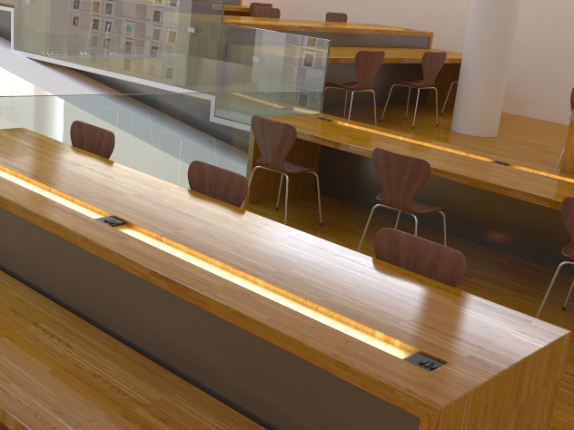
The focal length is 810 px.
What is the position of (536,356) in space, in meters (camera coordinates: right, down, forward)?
(0.71, 0.40, 2.30)

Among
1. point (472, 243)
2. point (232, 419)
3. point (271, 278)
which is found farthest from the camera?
point (472, 243)

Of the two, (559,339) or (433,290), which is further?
(433,290)

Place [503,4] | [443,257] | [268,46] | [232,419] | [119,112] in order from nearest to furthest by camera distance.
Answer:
[232,419] → [443,257] → [119,112] → [268,46] → [503,4]

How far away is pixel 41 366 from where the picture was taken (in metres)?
2.55

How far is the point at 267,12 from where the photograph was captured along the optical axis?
8.54m

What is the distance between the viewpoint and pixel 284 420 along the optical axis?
90.5 inches

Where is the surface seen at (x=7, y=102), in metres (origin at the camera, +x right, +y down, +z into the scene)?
(-1.52, -0.61, 4.40)

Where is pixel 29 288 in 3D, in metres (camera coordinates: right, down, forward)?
(-1.00, 0.28, 3.13)

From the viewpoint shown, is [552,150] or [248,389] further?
[552,150]

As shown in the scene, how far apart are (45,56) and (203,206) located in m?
5.36

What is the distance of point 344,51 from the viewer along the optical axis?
7.29 metres

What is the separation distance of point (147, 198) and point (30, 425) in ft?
4.37

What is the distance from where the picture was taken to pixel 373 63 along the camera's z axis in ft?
21.6

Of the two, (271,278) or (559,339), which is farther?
(271,278)

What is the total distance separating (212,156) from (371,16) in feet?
17.3

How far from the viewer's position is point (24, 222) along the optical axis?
3.12 metres

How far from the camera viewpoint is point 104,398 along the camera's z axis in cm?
240

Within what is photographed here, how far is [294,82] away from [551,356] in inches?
163

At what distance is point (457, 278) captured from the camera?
111 inches

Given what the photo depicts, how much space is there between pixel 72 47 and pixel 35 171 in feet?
14.8

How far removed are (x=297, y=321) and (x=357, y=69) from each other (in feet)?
14.5

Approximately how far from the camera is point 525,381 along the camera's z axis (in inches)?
90.0
